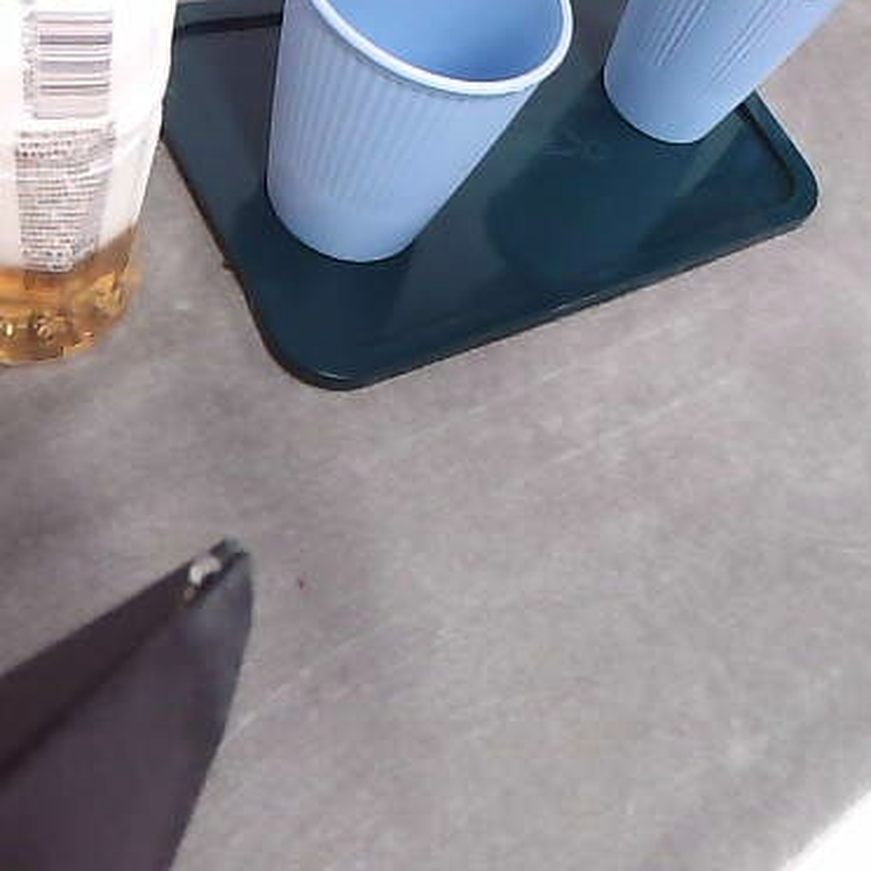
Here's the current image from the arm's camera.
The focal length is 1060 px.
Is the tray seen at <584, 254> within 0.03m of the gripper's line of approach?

nope

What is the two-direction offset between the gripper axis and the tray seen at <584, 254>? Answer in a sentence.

The in-plane displacement from the gripper axis to the tray seen at <584, 254> amounts to 0.1cm to the right and 5.5cm down.

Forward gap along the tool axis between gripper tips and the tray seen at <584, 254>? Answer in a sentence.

In the gripper's forward direction, the gap from the tips to the tray seen at <584, 254> measures 29.6cm.

